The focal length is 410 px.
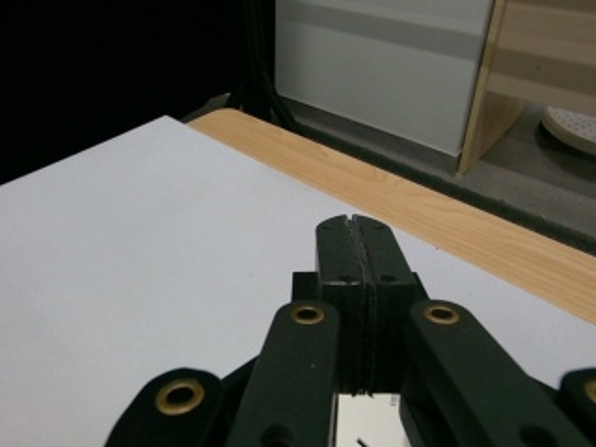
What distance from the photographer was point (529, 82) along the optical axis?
3.924 feet

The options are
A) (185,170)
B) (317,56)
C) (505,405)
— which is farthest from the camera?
(317,56)

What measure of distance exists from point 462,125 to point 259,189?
119.4 centimetres

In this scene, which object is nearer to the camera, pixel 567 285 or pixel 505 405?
pixel 505 405

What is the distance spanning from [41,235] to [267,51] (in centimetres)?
108.7

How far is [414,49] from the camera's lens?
135.1 centimetres

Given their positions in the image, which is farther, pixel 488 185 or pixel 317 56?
pixel 317 56

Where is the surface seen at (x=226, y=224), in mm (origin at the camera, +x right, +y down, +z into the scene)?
(-65, 1, 375)

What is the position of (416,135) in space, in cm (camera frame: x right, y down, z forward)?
(45.1, -33.7, 152.5)

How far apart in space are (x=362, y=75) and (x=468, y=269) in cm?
136.6

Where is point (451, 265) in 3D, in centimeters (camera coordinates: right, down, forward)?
(12.3, 3.4, 31.9)

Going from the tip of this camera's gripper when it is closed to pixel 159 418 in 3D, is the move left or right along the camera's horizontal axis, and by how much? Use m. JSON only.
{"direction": "left", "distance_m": 0.031}

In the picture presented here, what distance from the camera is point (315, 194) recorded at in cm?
40.3

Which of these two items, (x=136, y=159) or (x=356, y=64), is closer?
(x=136, y=159)

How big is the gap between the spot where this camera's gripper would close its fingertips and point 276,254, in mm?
233

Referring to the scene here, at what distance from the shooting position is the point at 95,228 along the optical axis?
0.382 m

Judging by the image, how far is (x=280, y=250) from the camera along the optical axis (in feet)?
1.129

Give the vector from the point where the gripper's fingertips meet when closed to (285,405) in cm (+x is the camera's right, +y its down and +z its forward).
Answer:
(-1.5, 1.7, -6.0)

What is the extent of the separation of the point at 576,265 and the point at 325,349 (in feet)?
1.183

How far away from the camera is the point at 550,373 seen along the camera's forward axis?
24.6 centimetres

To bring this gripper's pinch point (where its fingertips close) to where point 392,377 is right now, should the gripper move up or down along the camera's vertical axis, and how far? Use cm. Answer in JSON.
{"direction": "down", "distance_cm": 2.4}

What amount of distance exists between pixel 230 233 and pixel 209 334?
0.105 meters

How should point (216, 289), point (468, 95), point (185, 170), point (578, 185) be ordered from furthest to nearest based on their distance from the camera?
point (578, 185) → point (468, 95) → point (185, 170) → point (216, 289)

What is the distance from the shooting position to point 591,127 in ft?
4.944

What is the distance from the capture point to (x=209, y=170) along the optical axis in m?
0.447

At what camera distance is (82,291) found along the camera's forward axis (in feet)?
1.058

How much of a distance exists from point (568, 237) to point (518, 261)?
1122mm
